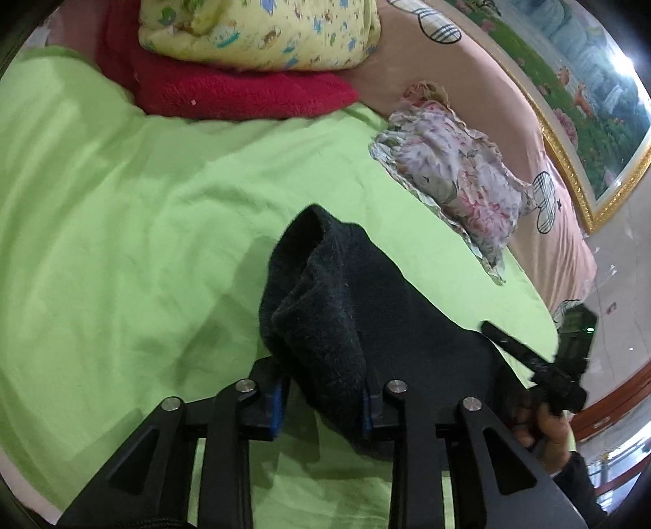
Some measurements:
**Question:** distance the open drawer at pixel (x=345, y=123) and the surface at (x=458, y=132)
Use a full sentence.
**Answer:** I can't tell, because I don't see any open drawer.

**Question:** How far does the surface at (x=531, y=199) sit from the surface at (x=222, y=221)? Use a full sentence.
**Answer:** The surface at (x=222, y=221) and the surface at (x=531, y=199) sit about 0.759 m from each other.

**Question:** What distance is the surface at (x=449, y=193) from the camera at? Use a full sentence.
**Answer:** The distance from the camera to the surface at (x=449, y=193) is 0.463 m.

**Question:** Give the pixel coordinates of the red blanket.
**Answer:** (x=240, y=94)

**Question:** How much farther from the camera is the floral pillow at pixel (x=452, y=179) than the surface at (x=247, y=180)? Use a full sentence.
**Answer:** The additional distance from the camera to the floral pillow at pixel (x=452, y=179), beyond the surface at (x=247, y=180), is 0.258 m.

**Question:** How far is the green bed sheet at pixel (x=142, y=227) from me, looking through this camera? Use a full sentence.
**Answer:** The distance between the lens and the green bed sheet at pixel (x=142, y=227) is 0.126 m.

